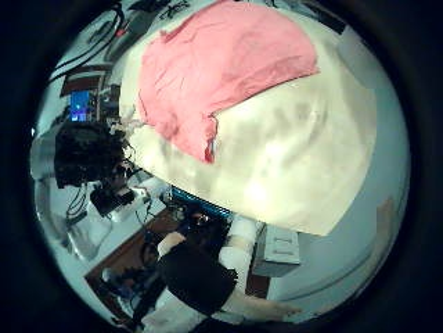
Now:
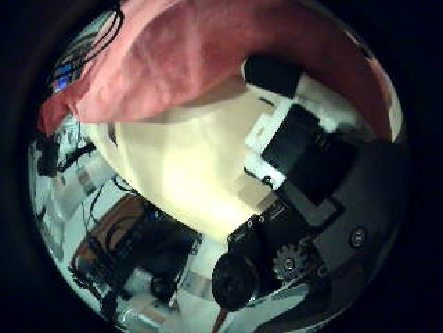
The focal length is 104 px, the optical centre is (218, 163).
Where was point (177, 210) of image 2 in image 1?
[220, 196]
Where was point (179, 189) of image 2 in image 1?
[224, 181]
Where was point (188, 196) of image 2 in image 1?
[228, 183]
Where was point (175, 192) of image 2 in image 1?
[221, 183]
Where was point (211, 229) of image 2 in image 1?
[238, 204]
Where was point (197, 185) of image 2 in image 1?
[232, 176]
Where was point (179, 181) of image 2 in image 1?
[224, 176]
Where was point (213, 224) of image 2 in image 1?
[239, 198]
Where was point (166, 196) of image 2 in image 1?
[216, 188]
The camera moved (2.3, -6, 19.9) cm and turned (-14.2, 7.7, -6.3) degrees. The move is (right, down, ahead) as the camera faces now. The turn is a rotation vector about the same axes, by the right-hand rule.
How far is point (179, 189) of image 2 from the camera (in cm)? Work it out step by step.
Match in image 1: (224, 181)
Lens distortion: small
Corrected for the turn = (224, 181) rotated by (14.2, -7.7, 6.3) degrees = (209, 155)
Disparity in y = 155 − 189 = -34 px
Pixels from centre = 155 − 163 = -8 px
Depth = (focal length × move down − pixels from centre × move ahead) ÷ disparity = (104 × (-6) − (-8) × 19.9) ÷ (-34) = (-624 − (-159.2)) ÷ (-34) = -464.8 ÷ (-34) = 13.7 cm
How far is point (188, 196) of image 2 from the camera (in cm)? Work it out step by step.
Match in image 1: (228, 183)
Lens distortion: small
Corrected for the turn = (228, 183) rotated by (14.2, -7.7, 6.3) degrees = (213, 157)
Disparity in y = 157 − 196 = -39 px
Pixels from centre = 157 − 163 = -6 px
Depth = (focal length × move down − pixels from centre × move ahead) ÷ disparity = (104 × (-6) − (-6) × 19.9) ÷ (-39) = (-624 − (-119.4)) ÷ (-39) = -504.6 ÷ (-39) = 12.9 cm
